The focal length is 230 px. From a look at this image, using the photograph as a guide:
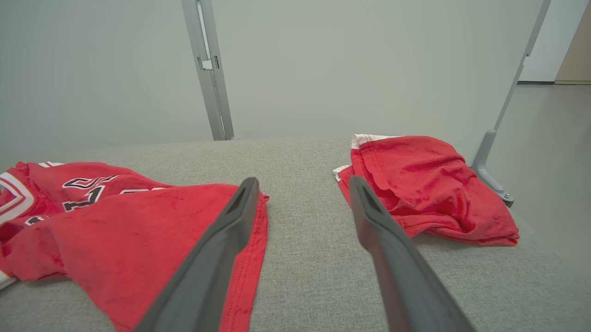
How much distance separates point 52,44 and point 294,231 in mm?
893

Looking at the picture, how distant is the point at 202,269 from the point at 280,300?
0.520ft

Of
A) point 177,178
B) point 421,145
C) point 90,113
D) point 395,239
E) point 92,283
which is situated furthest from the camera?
point 90,113

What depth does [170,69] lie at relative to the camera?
0.67 metres

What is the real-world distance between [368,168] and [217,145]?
0.975ft

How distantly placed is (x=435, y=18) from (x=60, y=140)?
128.0cm

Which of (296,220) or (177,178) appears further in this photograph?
(177,178)

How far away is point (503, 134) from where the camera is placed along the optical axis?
1.52 m

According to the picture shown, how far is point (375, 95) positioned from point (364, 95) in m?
0.04

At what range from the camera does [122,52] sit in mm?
635

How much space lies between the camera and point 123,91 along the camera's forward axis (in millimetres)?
690

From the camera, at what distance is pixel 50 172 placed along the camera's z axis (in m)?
0.27

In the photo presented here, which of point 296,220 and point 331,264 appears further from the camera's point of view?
point 296,220

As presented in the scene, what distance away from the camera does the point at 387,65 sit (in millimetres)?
695

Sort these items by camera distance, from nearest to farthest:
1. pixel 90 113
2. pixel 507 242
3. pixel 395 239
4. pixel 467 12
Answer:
pixel 395 239 < pixel 507 242 < pixel 467 12 < pixel 90 113

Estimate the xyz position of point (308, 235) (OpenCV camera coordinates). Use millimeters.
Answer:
(15, 76, 247)

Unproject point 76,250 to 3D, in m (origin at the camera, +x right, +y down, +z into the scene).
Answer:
(-0.185, 0.072, 0.184)

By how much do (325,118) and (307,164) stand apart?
0.45 metres

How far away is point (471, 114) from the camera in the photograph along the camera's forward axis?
0.79 m

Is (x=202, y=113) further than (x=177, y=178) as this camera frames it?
Yes

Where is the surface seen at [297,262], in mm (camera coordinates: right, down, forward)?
(3, 95, 221)

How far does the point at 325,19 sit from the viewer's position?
2.049ft

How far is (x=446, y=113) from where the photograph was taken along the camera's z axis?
785mm
